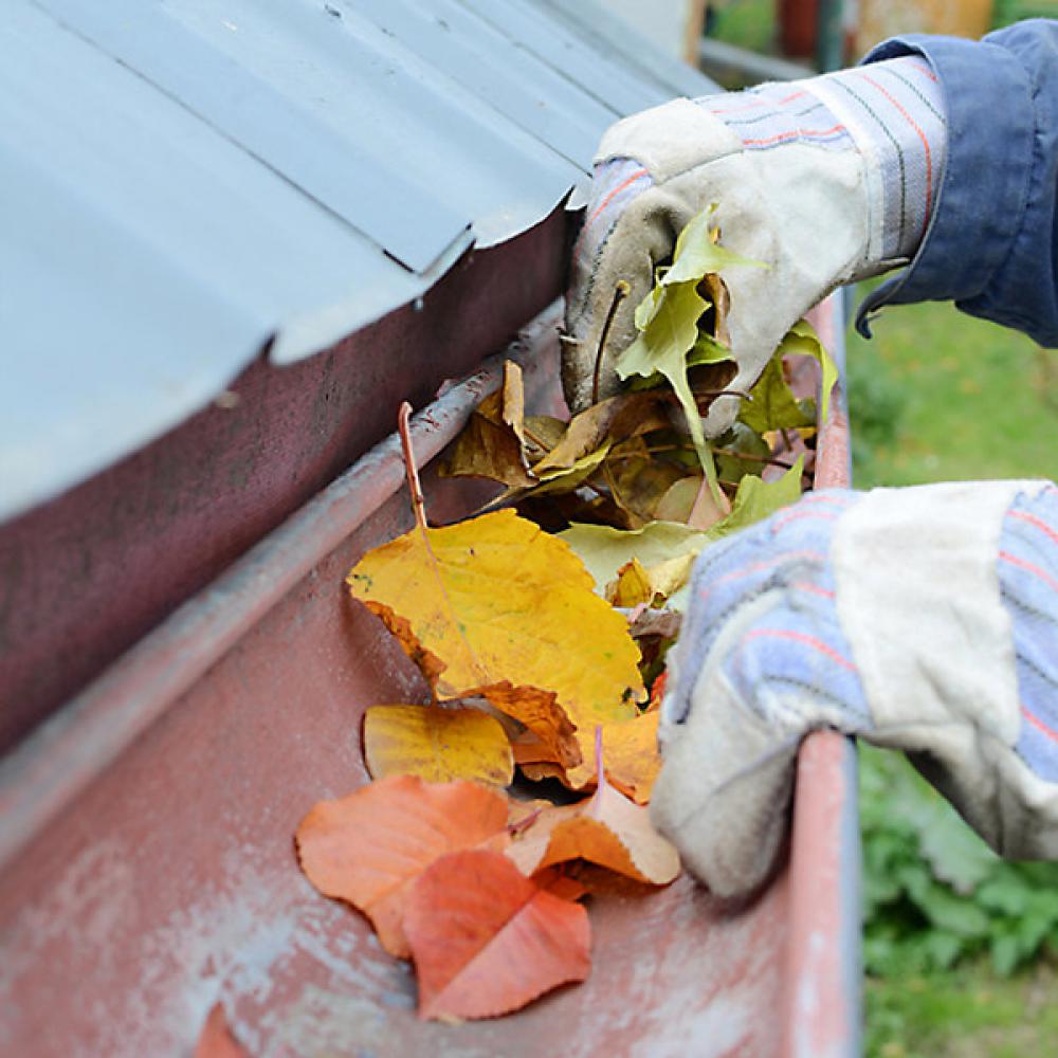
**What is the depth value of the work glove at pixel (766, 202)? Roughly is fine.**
783 millimetres.

